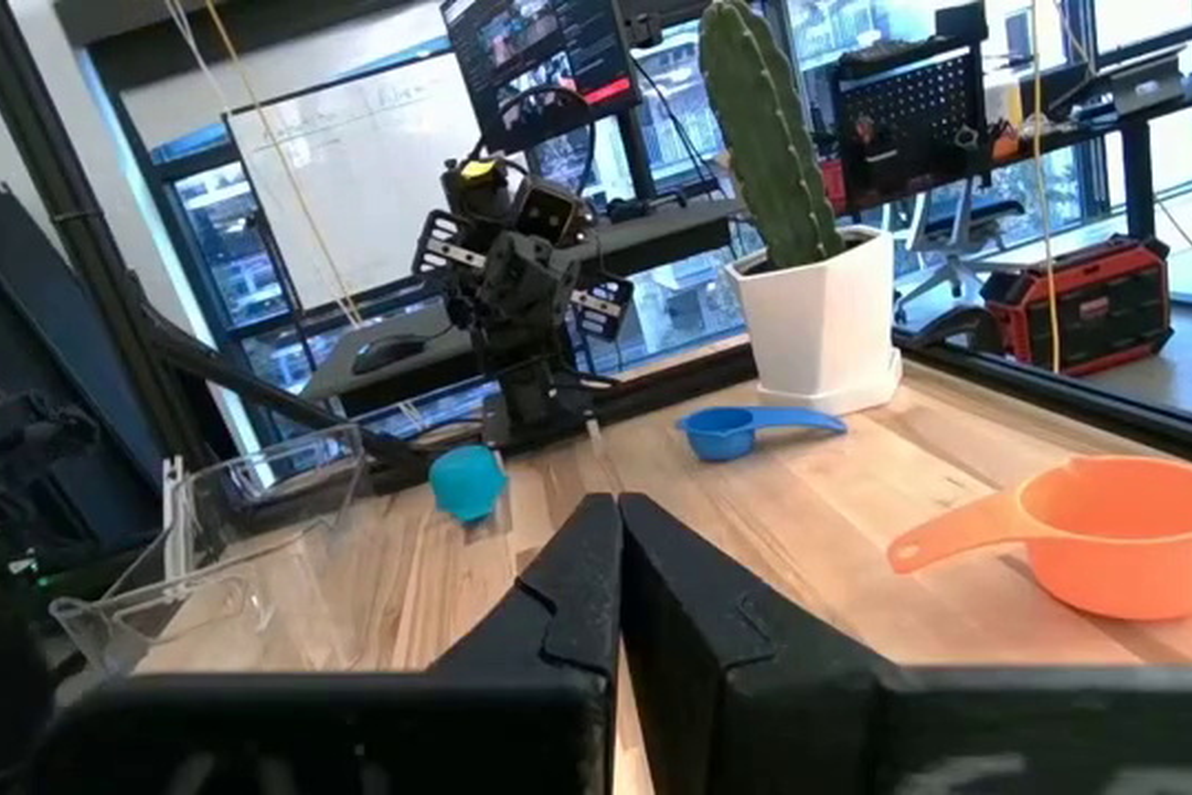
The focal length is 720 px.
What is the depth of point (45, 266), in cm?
302.2
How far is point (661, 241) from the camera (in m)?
1.152
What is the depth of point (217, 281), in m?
3.592
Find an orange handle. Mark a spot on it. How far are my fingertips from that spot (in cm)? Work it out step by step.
Where the fingertips would meet: at (621, 524), depth: about 10.9 cm
Orange handle: at (985, 522), depth: about 34.8 cm
Forward = object depth - fingertip depth = 34.8 - 10.9 = 23.9 cm
Right of the fingertips: about 20.1 cm
Down from the fingertips: about 4.0 cm
Straight-line distance = sqrt(forward^2 + right^2 + down^2) = sqrt(23.9^2 + 20.1^2 + 4.0^2) = 31.5 cm
